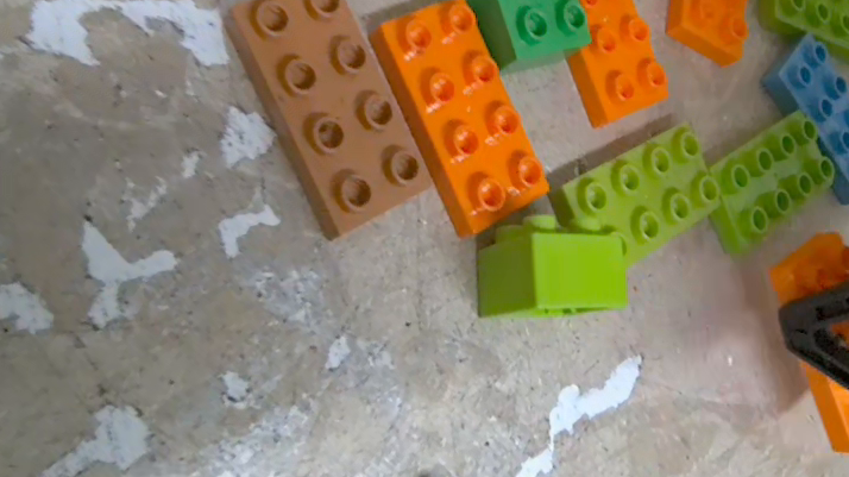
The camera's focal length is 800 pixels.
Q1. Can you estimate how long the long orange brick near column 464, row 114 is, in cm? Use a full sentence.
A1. Along its longest axis, the long orange brick near column 464, row 114 measures 6.3 centimeters.

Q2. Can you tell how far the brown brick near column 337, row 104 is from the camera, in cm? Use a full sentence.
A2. In this image, the depth of the brown brick near column 337, row 104 is roughly 21.9 centimeters.

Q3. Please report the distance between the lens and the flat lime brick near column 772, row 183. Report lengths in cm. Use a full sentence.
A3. The distance from the camera to the flat lime brick near column 772, row 183 comes out to 30.8 centimeters.

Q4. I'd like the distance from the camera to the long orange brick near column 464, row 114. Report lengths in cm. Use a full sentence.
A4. The z-distance from the camera to the long orange brick near column 464, row 114 is 24.0 centimeters.

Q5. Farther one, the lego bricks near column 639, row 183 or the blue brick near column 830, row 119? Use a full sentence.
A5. Of the lego bricks near column 639, row 183 and the blue brick near column 830, row 119, the more distant from the viewpoint is the blue brick.

